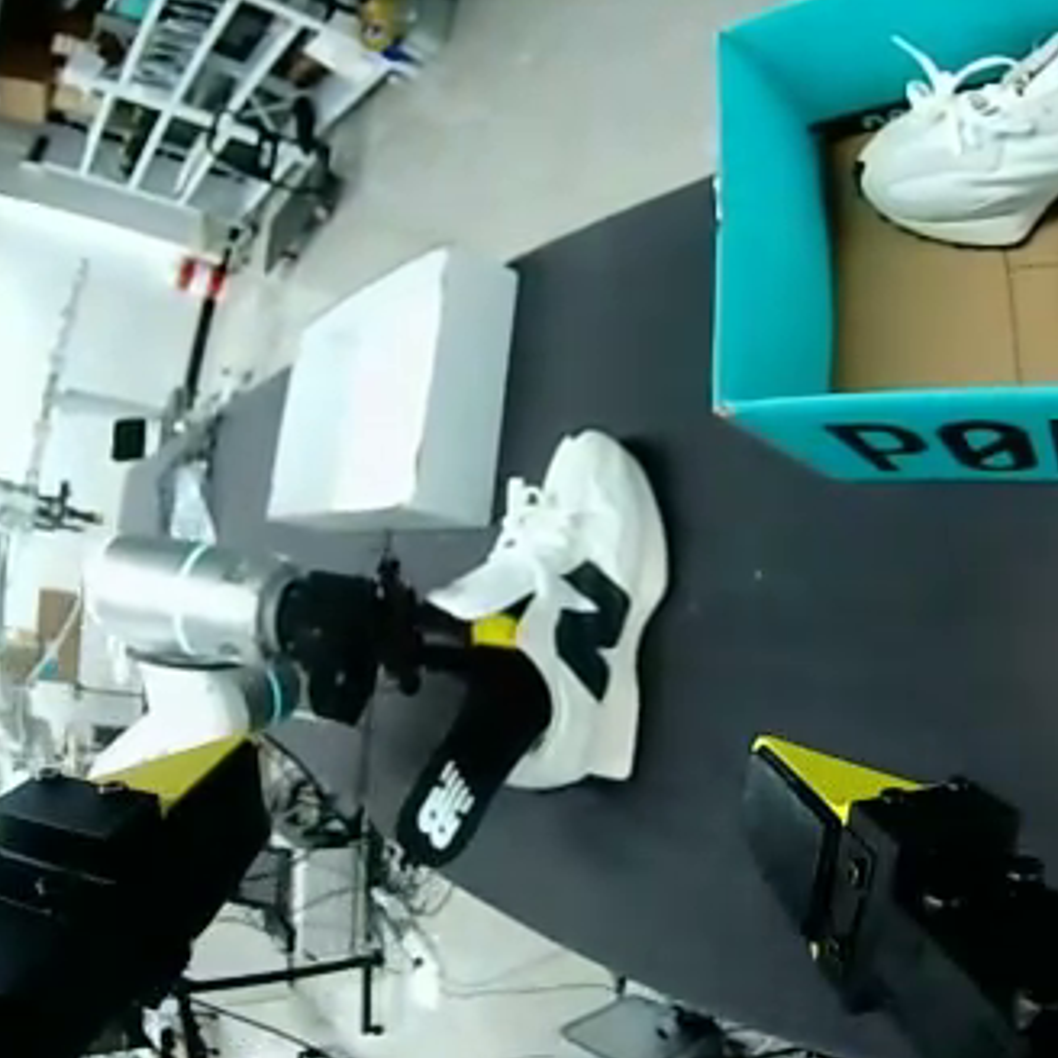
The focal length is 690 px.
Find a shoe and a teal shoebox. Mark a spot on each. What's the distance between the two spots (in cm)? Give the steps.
Shoe: pixel (578, 562), depth ≈ 50.8 cm
Teal shoebox: pixel (885, 362), depth ≈ 40.7 cm
Offset across the image ≈ 24.7 cm
Depth offset = 50.8 − 40.7 = 10.1 cm
Straight-line distance = √(offset across the image² + depth offset²) = √(24.7² + 10.1²) = 26.7 cm
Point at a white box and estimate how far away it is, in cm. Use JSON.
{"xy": [391, 424], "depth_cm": 88.1}
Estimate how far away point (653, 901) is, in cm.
47.7
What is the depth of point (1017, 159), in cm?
27.7
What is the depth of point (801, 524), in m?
0.450
